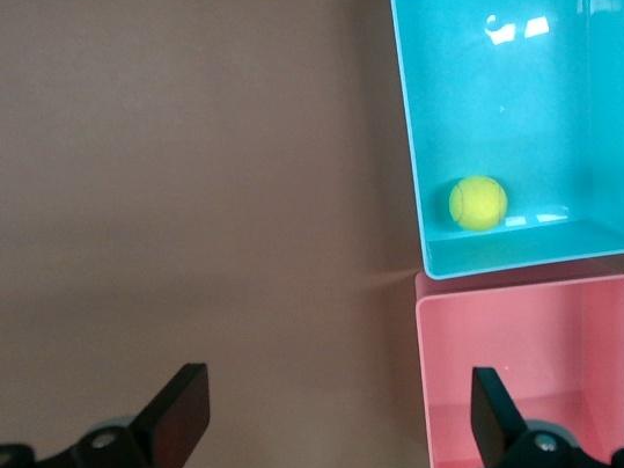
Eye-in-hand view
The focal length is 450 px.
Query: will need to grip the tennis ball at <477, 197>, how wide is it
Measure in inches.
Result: Edge to edge, the tennis ball at <477, 197> spans 2.6 in.
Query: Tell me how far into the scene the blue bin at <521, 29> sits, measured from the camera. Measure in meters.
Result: The blue bin at <521, 29> has a depth from the camera of 0.518 m.
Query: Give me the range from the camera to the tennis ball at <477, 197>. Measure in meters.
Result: The camera is separated from the tennis ball at <477, 197> by 0.515 m.
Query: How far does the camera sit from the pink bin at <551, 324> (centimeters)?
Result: The range from the camera to the pink bin at <551, 324> is 60.4 cm.
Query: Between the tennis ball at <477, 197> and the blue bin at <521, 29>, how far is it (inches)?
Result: The distance from the blue bin at <521, 29> to the tennis ball at <477, 197> is 8.0 in.
